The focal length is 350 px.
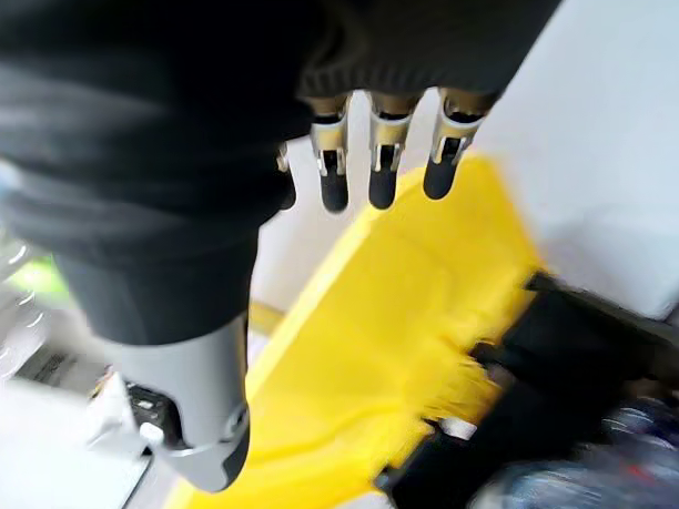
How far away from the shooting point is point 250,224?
66mm

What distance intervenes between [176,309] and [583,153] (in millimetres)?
471

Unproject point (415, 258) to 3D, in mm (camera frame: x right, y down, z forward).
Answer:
(74, 4, 342)

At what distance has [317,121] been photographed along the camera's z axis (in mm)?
123

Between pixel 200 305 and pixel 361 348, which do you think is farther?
pixel 361 348

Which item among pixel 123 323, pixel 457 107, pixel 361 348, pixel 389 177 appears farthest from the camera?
pixel 361 348

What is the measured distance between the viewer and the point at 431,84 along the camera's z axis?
0.074 metres

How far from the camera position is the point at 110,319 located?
6.3cm

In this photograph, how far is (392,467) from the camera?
42.5cm

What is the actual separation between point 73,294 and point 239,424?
4.9 cm

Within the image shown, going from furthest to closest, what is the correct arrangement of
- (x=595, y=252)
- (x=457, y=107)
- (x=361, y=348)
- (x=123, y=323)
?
(x=595, y=252), (x=361, y=348), (x=457, y=107), (x=123, y=323)

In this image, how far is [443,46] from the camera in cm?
6.4

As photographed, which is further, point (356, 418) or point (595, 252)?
point (595, 252)

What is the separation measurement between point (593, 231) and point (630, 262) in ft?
0.327

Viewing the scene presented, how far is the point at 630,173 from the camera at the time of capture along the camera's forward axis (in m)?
0.438

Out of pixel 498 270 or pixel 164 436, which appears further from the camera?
pixel 498 270

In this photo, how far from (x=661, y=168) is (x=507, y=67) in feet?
1.733

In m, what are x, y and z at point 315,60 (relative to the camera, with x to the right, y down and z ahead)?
(-0.004, -0.031, 0.058)

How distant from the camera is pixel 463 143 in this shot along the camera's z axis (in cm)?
14.2

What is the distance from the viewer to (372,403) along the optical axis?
38.5cm

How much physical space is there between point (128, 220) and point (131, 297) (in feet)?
0.054

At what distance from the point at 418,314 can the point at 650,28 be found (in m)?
0.377

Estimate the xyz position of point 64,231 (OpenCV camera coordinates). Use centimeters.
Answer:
(-4.3, -0.4, 5.3)
